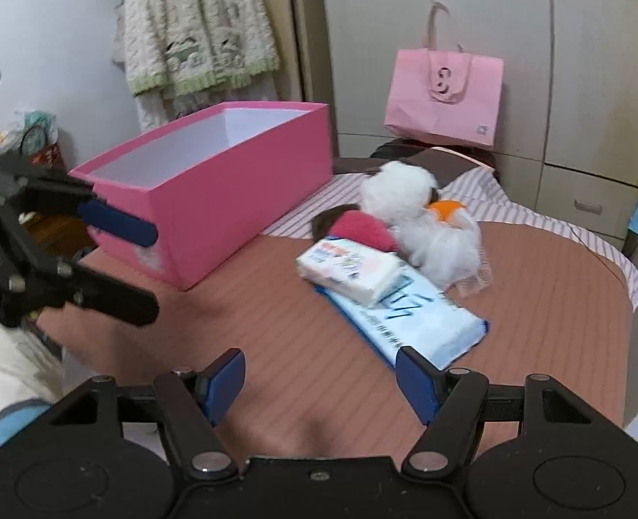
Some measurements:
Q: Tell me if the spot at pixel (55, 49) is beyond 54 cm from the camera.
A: yes
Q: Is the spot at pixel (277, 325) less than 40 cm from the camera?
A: yes
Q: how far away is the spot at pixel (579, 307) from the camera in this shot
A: about 27.2 cm
